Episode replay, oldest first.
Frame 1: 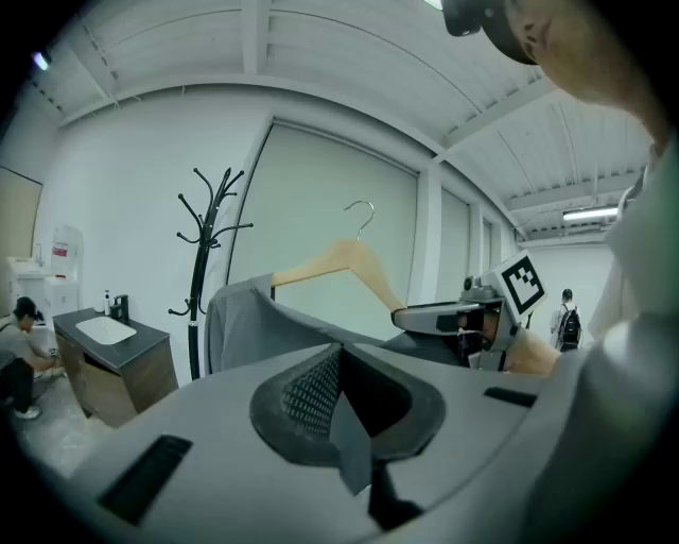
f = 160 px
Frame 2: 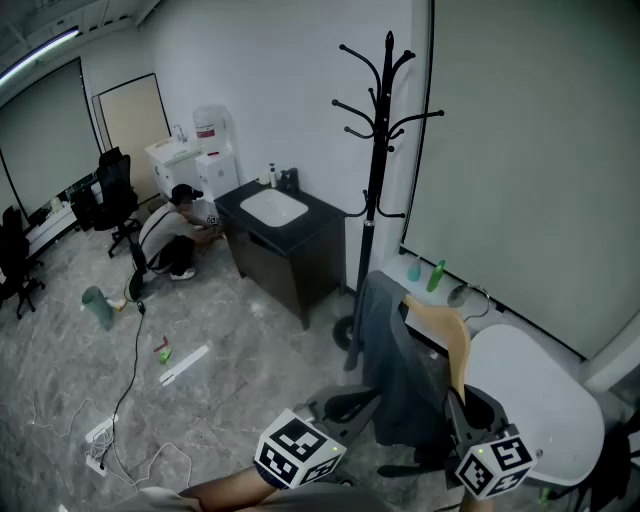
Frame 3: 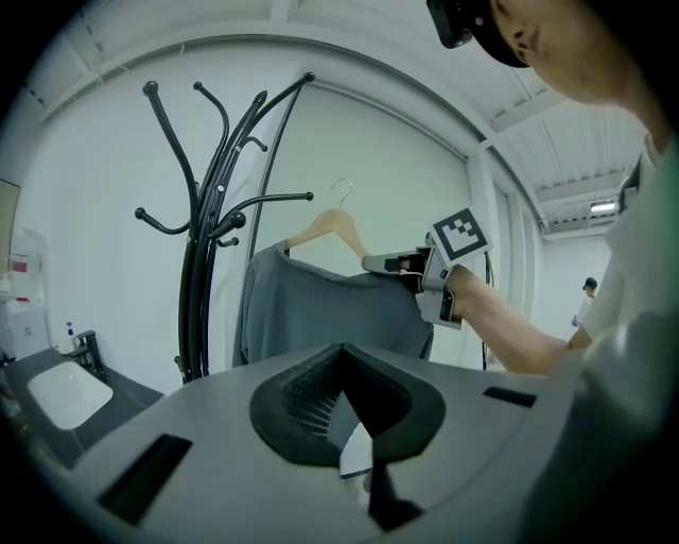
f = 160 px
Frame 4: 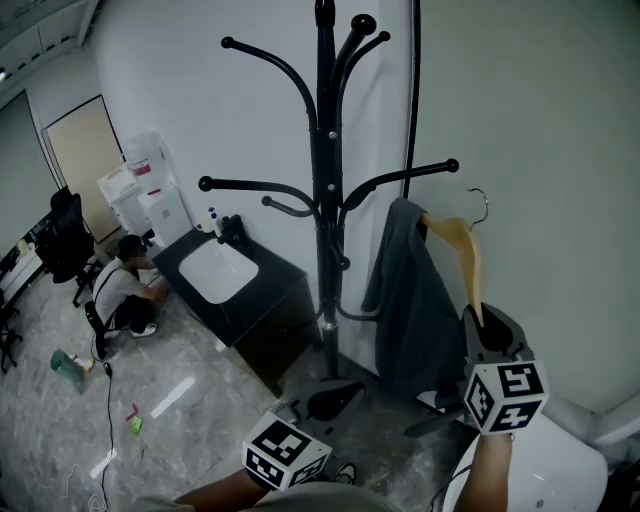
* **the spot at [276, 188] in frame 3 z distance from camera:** 67.6 cm.
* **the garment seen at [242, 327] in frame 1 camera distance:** 19.0 cm.
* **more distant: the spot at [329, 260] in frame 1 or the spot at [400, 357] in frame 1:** The spot at [329, 260] in frame 1.
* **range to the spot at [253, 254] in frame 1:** 108.2 cm.
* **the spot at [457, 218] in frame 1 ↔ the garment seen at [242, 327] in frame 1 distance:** 234.5 cm.
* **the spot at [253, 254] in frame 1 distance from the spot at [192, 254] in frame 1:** 40.9 cm.
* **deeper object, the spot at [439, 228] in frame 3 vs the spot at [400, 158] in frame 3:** The spot at [400, 158] in frame 3.
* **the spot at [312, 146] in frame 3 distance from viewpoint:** 72.1 cm.
